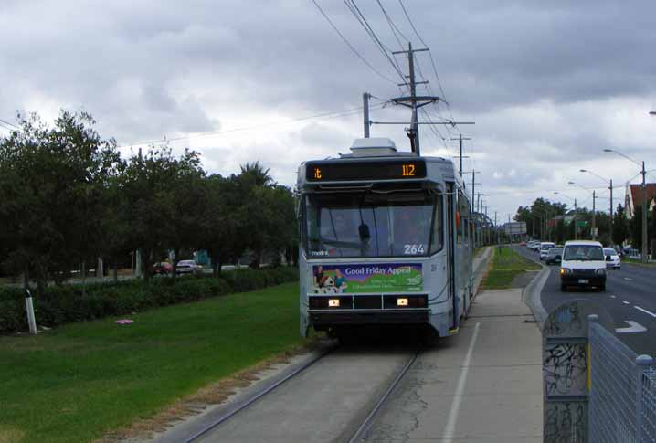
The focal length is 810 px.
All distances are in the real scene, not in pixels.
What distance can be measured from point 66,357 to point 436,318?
651 cm

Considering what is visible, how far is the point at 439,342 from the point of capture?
16.6 meters

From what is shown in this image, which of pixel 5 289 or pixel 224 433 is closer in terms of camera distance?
pixel 224 433

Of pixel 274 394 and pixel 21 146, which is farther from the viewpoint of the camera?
pixel 21 146

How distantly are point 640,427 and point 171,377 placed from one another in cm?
842

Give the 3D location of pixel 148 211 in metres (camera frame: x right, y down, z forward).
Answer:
(-6.01, -0.34, 27.20)

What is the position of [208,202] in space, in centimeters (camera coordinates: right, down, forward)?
(-441, -71, 3005)

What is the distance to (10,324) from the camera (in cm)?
1864

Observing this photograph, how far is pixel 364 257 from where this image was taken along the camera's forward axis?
14.3 m

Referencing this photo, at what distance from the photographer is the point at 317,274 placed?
14367 mm

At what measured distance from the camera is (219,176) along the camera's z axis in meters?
41.5

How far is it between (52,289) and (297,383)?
1331cm

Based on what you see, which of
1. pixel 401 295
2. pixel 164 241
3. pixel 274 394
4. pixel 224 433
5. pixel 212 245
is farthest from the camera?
pixel 212 245

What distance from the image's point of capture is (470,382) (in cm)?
1173

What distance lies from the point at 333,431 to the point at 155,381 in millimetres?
3710

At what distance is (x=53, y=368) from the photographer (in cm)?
1295

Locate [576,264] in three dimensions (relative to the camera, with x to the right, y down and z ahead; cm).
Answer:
(1028, 178, 3369)

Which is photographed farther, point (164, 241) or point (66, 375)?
point (164, 241)

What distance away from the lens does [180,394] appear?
34.4 ft

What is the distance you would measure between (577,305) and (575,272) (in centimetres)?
2810

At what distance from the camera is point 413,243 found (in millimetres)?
14266

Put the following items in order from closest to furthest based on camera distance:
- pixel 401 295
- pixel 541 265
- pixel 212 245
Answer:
pixel 401 295
pixel 212 245
pixel 541 265

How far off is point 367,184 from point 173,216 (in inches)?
577
